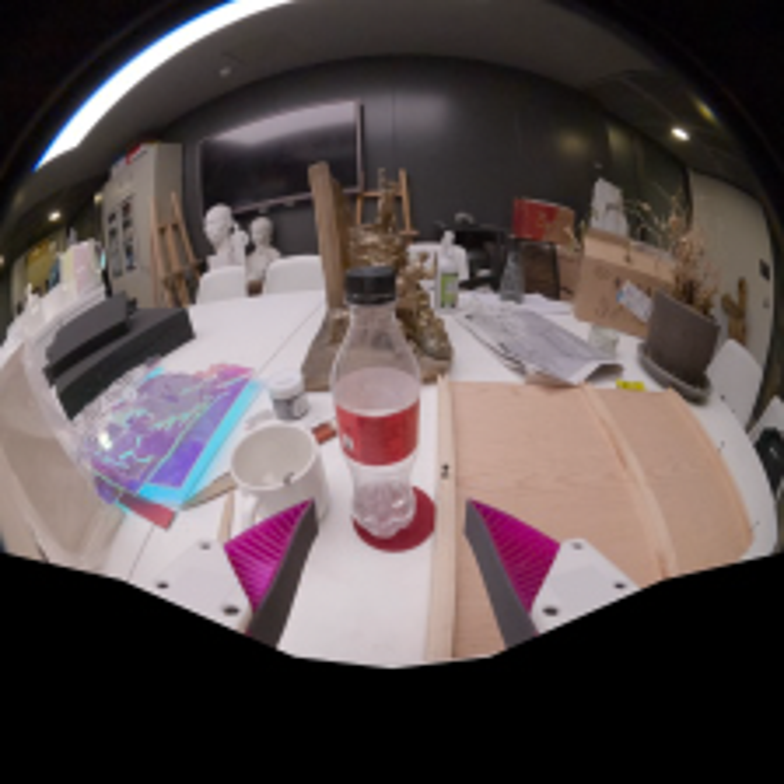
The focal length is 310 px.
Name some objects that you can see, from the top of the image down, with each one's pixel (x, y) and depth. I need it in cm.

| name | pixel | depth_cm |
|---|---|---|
| wooden board | [330, 215] | 47.3 |
| cardboard box | [540, 222] | 167.7 |
| white plaster bust | [260, 229] | 198.5 |
| white plaster bust | [222, 232] | 182.2 |
| bronze statue | [379, 243] | 58.0 |
| cardboard box | [607, 260] | 68.0 |
| clear plastic bottle | [512, 281] | 87.7 |
| newspaper | [526, 341] | 64.5 |
| clear plastic bottle | [376, 376] | 17.8 |
| small paint jar | [285, 390] | 41.4 |
| iridescent plastic sheet | [152, 439] | 34.4 |
| white mug | [278, 467] | 31.4 |
| red round coaster | [421, 526] | 28.7 |

